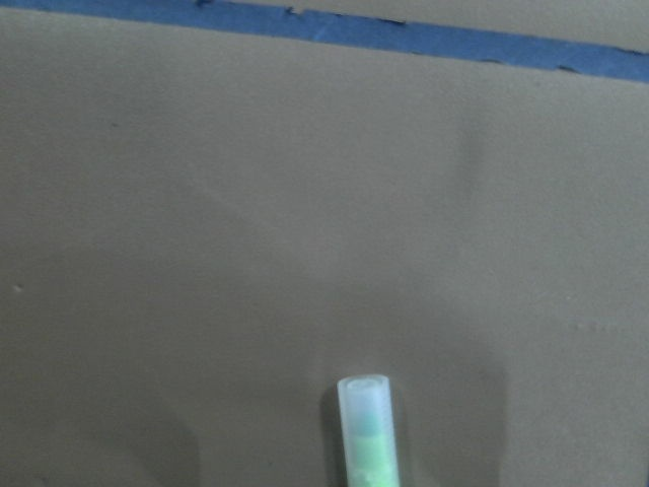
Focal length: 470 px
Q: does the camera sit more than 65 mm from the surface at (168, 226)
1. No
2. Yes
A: 2. Yes
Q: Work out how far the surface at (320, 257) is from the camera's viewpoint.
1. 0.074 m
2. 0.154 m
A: 2. 0.154 m
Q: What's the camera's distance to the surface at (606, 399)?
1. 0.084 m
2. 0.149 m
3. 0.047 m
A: 2. 0.149 m
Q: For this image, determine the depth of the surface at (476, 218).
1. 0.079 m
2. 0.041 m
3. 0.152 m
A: 3. 0.152 m
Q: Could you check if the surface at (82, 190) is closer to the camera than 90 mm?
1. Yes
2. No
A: 2. No
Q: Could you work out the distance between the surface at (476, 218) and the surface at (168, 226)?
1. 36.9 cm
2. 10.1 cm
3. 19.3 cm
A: 2. 10.1 cm
